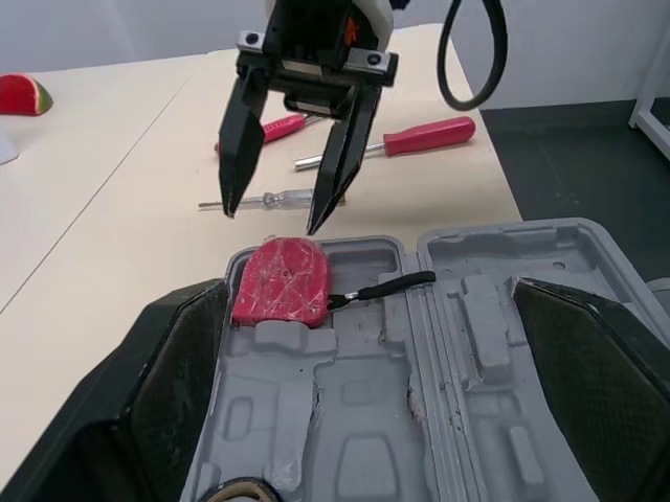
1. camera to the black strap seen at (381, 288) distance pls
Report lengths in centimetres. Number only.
25.2
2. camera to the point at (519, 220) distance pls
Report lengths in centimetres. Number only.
30.5
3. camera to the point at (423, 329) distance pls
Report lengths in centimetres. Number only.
22.9
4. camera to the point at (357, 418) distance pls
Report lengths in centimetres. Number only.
20.6
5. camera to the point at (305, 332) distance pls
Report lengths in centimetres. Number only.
24.3
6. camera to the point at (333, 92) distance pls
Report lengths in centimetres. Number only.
20.1
